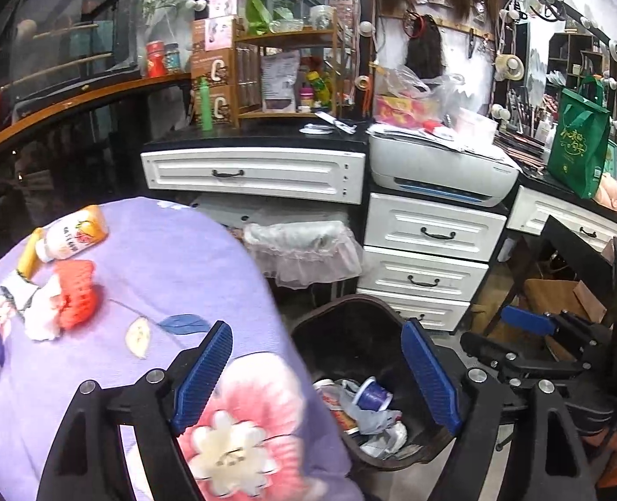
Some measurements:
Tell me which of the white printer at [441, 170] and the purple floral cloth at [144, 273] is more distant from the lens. The white printer
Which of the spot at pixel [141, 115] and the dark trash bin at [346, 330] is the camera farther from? The spot at pixel [141, 115]
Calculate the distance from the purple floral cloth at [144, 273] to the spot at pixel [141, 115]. 131.9 centimeters
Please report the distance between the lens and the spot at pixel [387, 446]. 42.5 centimeters
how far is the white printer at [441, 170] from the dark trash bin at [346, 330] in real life 43.7 centimeters
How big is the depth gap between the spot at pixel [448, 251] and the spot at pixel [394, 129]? 15.4 centimeters
